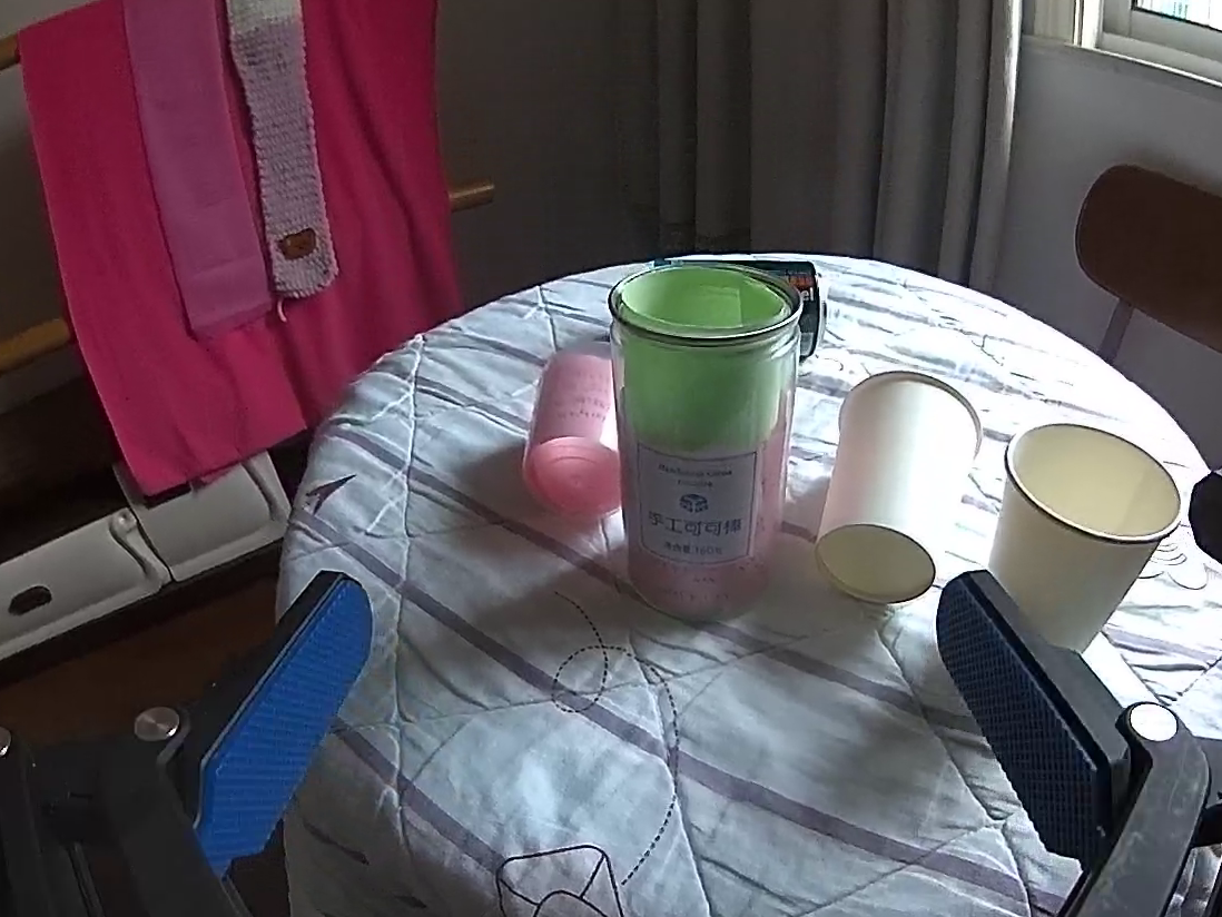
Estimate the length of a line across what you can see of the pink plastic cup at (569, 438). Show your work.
Actual span ≈ 8.7 cm
Edge pixels: (562, 350), (576, 523)
Apparent span = √((576 − 562)² + (523 − 350)²) = 174 px
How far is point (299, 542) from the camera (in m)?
0.312
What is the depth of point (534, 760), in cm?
21.4
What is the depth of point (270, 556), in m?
1.145
